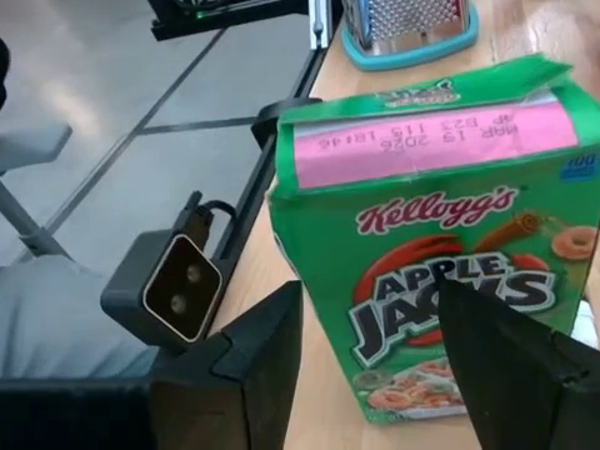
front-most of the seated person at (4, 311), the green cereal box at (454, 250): the green cereal box
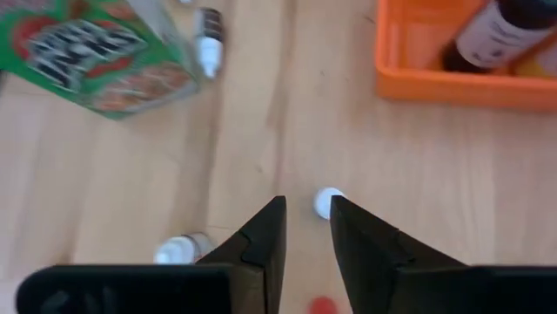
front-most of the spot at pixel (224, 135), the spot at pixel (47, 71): the spot at pixel (47, 71)
